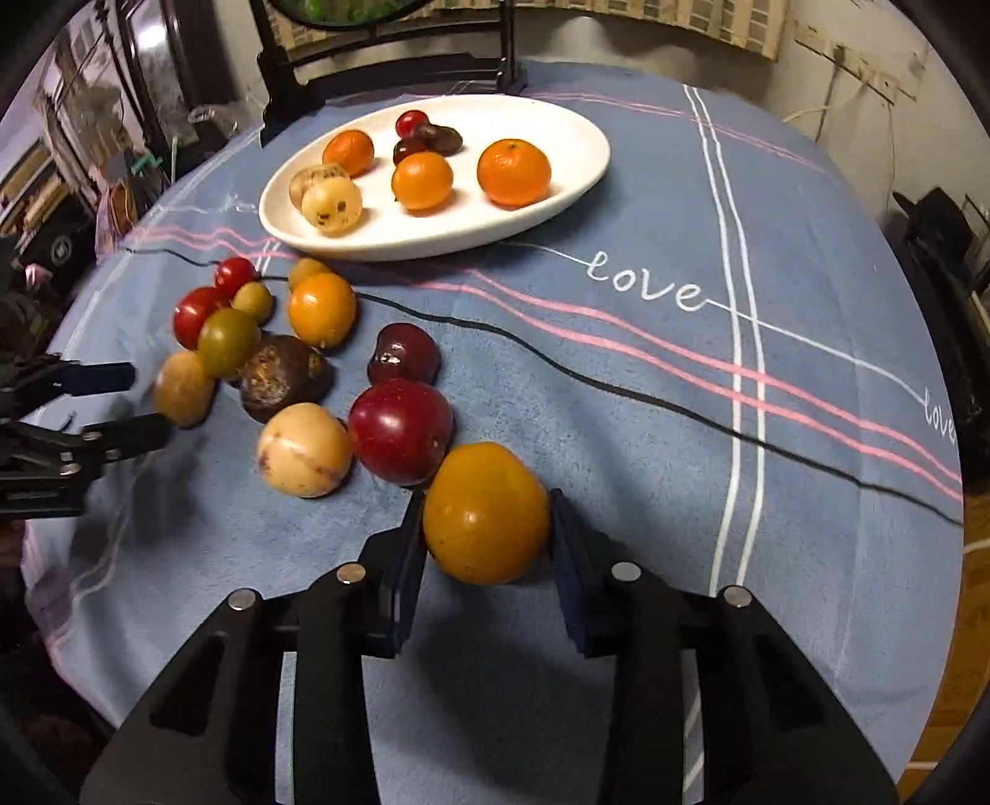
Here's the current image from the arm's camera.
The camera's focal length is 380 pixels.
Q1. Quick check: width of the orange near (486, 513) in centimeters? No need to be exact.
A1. 4

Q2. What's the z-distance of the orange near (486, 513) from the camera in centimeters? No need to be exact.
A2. 10

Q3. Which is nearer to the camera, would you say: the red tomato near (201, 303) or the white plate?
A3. red tomato

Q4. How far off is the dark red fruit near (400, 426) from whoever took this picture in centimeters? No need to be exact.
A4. 13

